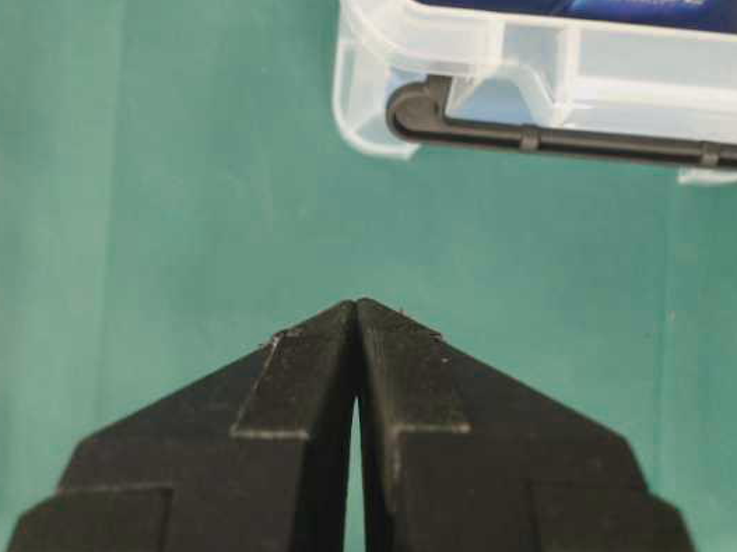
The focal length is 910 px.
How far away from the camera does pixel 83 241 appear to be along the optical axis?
370 millimetres

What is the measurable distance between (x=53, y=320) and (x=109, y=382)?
3.4 centimetres

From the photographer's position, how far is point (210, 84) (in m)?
0.376

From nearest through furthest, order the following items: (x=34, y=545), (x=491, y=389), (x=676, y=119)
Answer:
1. (x=34, y=545)
2. (x=491, y=389)
3. (x=676, y=119)

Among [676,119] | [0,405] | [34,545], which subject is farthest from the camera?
[0,405]

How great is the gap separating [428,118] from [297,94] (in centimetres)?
11.3

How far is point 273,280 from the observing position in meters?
0.376

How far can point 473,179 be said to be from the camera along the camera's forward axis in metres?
0.384

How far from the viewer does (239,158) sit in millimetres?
376

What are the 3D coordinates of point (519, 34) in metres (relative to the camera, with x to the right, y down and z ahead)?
(0.037, -0.059, 0.221)

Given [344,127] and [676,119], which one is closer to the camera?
[676,119]

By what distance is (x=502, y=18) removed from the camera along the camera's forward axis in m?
0.222

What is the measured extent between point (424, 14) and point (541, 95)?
3.5 cm

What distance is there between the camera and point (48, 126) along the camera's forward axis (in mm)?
370

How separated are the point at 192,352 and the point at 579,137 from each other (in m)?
0.180

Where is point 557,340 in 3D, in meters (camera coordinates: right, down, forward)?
(0.080, 0.027, 0.385)

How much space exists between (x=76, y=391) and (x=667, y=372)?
247 mm

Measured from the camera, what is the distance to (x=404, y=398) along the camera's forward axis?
0.099 metres

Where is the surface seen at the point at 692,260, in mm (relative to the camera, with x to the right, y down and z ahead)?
(139, -7, 390)

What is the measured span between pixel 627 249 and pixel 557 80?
7.18 inches

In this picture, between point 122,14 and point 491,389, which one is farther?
point 122,14

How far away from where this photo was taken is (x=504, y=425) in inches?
3.59

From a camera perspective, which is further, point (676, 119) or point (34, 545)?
point (676, 119)
